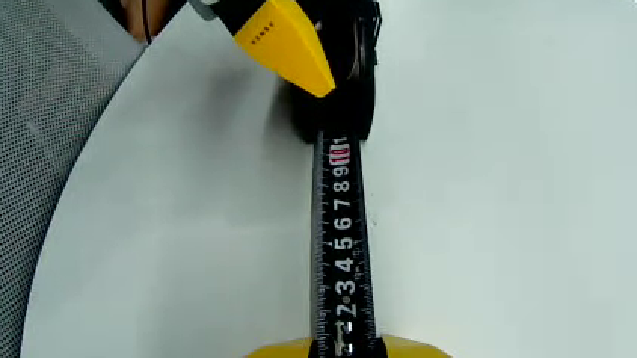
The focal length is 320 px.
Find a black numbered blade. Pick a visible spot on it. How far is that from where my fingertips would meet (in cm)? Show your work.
Where the fingertips would meet: pixel (347, 334), depth ~ 12.5 cm
Black numbered blade: pixel (344, 324), depth ~ 11.6 cm
Forward = object depth - fingertip depth = 11.6 - 12.5 = -0.9 cm
Right of the fingertips ~ -0.1 cm
Down from the fingertips ~ -0.9 cm
Distance = sqrt(forward**2 + right**2 + down**2) = sqrt((-0.9)**2 + (-0.1)**2 + (-0.9)**2) = 1.3 cm
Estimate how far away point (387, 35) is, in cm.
24.9
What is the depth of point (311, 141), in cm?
18.5
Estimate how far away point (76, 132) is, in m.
0.227
